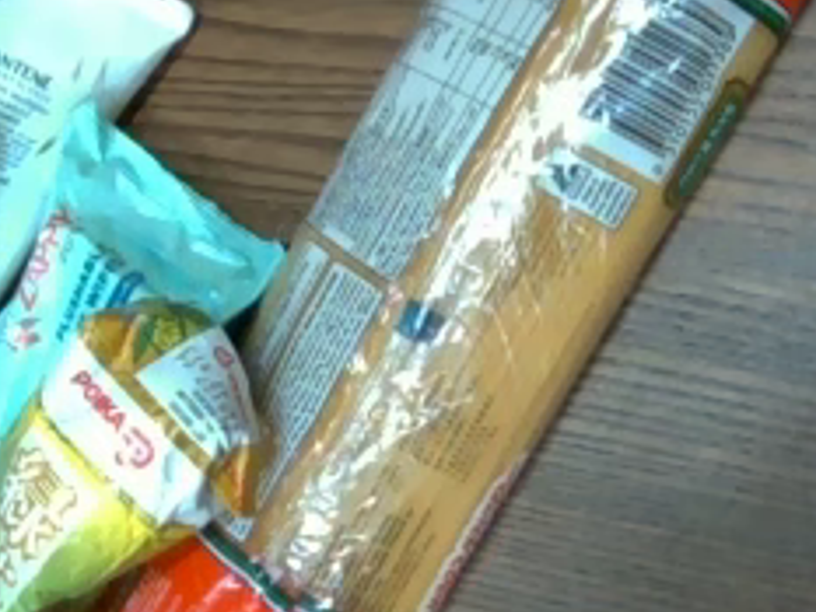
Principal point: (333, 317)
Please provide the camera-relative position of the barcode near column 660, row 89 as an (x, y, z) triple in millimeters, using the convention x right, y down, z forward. (76, -53, 264)
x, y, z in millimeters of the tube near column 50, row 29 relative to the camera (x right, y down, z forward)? (-81, -82, 325)
